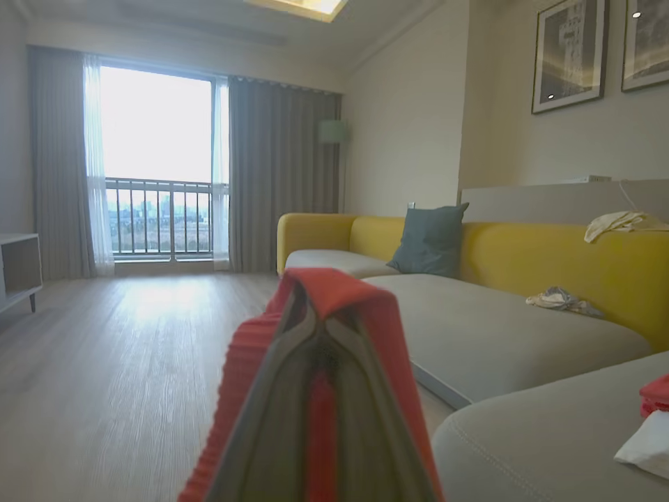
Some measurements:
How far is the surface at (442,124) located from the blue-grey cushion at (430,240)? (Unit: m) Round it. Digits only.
1.0
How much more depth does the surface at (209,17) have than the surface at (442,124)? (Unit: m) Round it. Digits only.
0.4
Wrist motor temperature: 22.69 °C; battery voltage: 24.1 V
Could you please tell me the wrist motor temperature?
The wrist motor temperature is 22.69 °C.
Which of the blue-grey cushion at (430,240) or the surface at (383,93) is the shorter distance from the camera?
blue-grey cushion at (430,240)
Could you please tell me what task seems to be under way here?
Picking up or moving a red cloth
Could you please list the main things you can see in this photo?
Sofa, cushion, curtains, window, railing, framed pictures, lamp, red cloth, gripper
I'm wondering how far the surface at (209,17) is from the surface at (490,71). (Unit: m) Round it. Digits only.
2.4
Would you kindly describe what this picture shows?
A gripper holding a red cloth is in a living room with a yellow and grey sofa, a large window with curtains, and framed pictures on the wall.
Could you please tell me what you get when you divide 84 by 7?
84 divided by 7 is 12.
